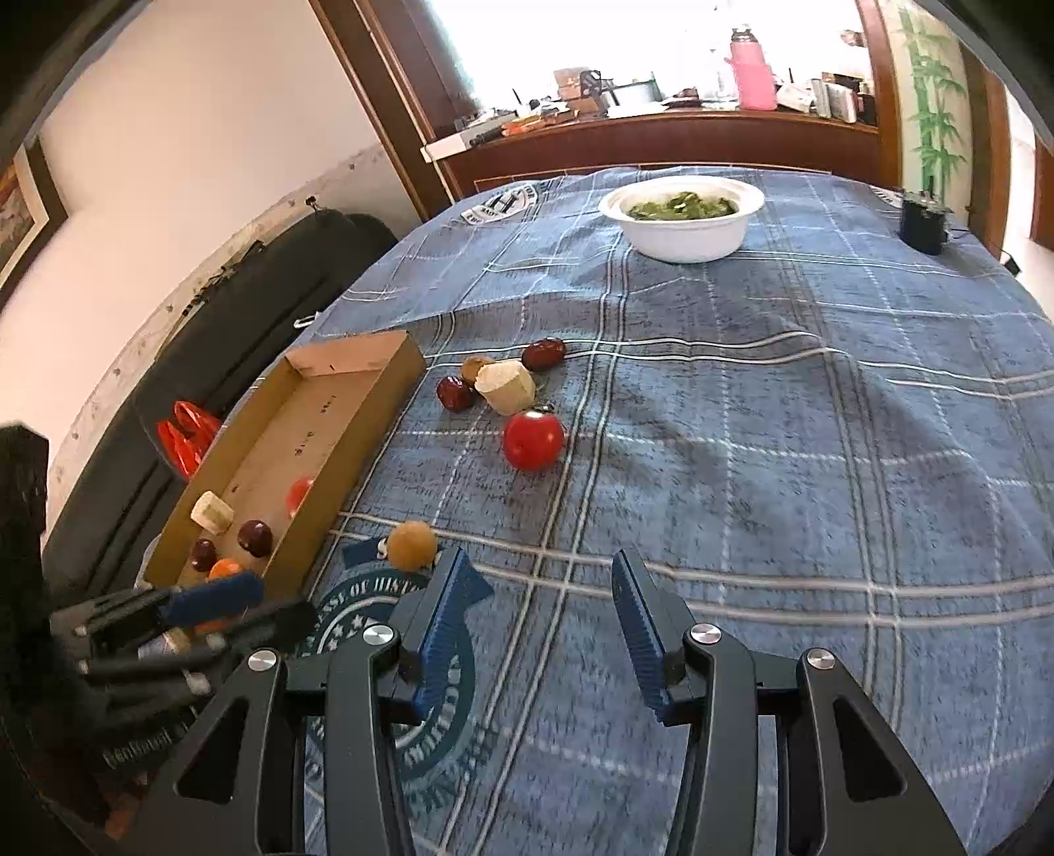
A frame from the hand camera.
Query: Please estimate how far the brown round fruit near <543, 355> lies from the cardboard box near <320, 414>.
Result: 21.9cm
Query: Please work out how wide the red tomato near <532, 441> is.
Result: 3.2cm
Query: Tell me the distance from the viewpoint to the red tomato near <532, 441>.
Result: 20.9cm
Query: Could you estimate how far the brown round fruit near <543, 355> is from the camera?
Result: 26.7cm
